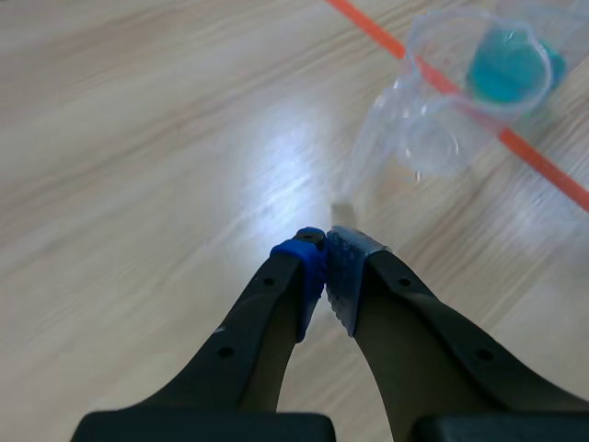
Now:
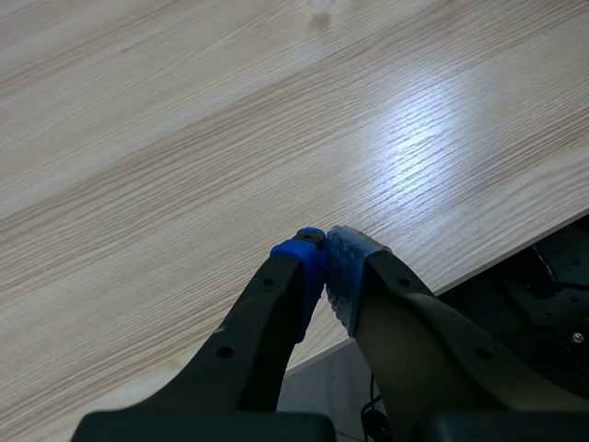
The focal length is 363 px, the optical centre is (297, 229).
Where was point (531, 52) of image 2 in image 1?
[553, 281]
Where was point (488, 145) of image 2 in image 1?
hidden
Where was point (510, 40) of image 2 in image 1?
[531, 264]
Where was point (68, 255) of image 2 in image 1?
out of view
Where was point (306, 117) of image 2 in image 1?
[365, 387]
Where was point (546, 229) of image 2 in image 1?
out of view
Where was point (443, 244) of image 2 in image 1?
out of view
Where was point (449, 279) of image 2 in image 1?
out of view
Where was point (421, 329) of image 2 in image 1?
on the gripper
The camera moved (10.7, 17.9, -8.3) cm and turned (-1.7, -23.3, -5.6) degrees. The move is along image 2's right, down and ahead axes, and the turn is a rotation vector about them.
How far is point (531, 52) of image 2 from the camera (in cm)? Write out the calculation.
Match in image 1: (553, 281)
Lens distortion: small
Corrected for the turn = (553, 281) rotated by (1.7, 23.3, 5.6) degrees = (873, 344)
Shift in x = 873 - 531 = 342 px
Pixels from centre = 873 - 297 = 576 px
Depth = (focal length * move right - pixels from centre * move ahead) / shift = (363 * 10.7 - 576 * (-8.3)) / 342 = (3884.1 - (-4780.8)) / 342 = 8664.9 / 342 = 25.3 cm
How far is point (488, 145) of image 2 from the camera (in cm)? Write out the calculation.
Match in image 1: hidden, so can't triangulate
Depth ~ 22.7 cm
